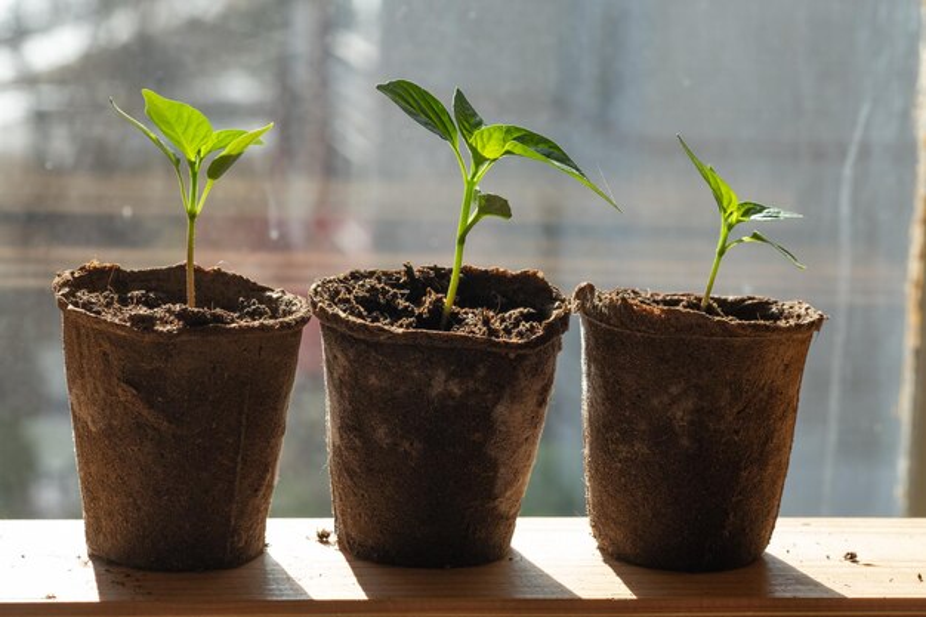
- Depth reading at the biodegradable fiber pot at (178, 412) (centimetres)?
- 59.0 centimetres
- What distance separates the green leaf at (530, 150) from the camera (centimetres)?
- 59.8 centimetres
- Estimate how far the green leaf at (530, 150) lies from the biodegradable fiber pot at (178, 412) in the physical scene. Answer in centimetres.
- 13.6 centimetres
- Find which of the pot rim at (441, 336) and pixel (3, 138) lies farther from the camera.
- pixel (3, 138)
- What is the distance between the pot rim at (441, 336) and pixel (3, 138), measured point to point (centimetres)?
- 27.6 centimetres
